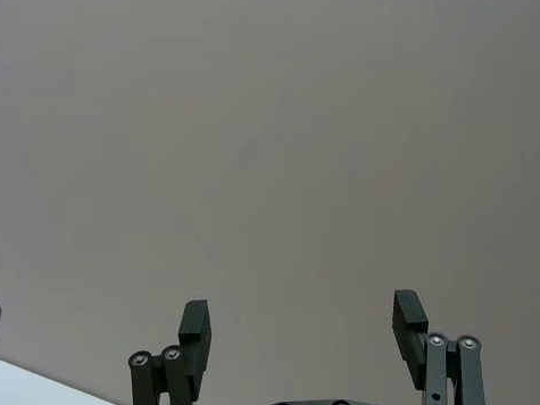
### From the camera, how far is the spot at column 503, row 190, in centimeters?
29.1 cm

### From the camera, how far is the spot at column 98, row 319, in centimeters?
38.8 cm

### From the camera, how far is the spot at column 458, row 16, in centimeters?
28.5 cm

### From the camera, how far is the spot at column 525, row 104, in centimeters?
28.1 cm

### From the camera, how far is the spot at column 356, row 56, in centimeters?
30.7 cm

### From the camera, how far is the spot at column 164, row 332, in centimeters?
37.4 cm

